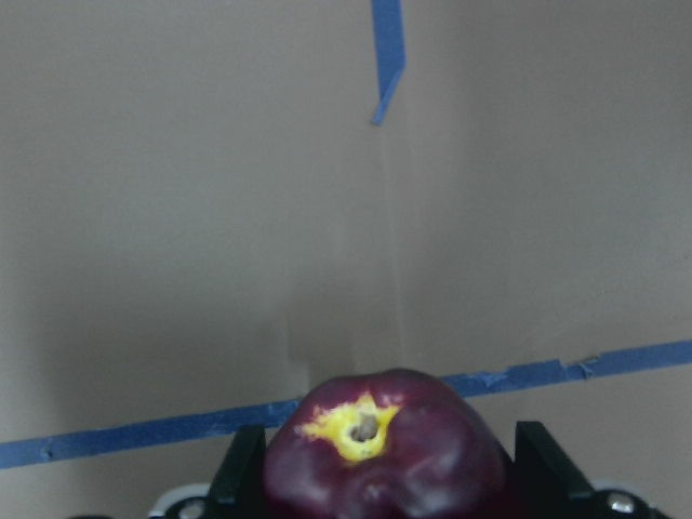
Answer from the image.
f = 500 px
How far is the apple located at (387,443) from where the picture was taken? roughly 14.0 cm
